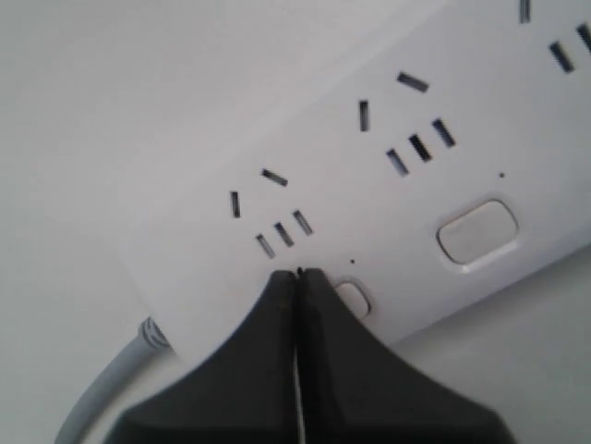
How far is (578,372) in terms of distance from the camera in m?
0.150

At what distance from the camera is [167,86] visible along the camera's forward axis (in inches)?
6.03

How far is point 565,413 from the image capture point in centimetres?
15.2

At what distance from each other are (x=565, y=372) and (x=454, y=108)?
103mm

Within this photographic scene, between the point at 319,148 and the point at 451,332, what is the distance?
0.274 feet

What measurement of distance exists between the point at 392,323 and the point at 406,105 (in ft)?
0.182

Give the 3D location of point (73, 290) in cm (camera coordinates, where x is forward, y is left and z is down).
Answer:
(17.9, 8.6, 3.5)

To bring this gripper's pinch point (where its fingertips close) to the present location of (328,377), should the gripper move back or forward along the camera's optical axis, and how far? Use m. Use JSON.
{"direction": "back", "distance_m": 0.052}

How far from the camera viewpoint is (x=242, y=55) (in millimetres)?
146

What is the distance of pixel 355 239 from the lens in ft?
0.385

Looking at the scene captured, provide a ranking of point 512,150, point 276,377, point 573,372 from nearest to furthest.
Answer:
point 276,377, point 512,150, point 573,372

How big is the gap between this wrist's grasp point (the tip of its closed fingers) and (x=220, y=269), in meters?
0.026

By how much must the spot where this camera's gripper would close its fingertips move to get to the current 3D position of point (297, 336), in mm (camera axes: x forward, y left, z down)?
(-19, 1, -2)

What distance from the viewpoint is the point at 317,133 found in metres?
0.115

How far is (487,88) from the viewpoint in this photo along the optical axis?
0.105m

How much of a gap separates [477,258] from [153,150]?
0.110 m

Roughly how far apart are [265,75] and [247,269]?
0.063 metres

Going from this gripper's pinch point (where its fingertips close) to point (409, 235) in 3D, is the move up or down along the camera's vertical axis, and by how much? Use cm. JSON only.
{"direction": "up", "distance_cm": 2.3}

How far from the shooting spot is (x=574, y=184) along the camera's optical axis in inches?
4.13

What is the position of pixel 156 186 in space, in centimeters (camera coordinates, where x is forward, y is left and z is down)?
(16.2, 4.9, -0.5)

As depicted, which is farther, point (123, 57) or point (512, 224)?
point (123, 57)

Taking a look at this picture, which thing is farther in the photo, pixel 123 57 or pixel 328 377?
pixel 123 57

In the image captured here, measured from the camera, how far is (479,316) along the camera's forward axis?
0.495ft

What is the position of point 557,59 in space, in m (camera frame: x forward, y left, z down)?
(0.102, -0.058, -0.031)

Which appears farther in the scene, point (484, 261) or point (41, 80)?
point (41, 80)

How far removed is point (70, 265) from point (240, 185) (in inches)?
3.76

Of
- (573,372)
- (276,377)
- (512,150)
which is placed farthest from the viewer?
(573,372)
